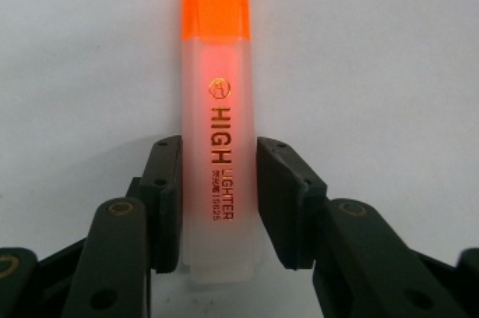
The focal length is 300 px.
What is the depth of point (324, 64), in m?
0.119
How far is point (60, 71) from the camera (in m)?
0.110
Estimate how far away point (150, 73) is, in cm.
11.3
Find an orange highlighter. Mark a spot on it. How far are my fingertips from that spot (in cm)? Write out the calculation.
Where the fingertips would meet: pixel (225, 165), depth ≈ 11.2 cm
Orange highlighter: pixel (221, 226), depth ≈ 9.3 cm
Ahead = object depth − fingertip depth = 9.3 − 11.2 = -1.9 cm
Right of the fingertips ≈ -0.3 cm
Down from the fingertips ≈ 1.8 cm
Distance = √(ahead² + right² + down²) = √((-1.9)² + (-0.3)² + 1.8²) = 2.6 cm
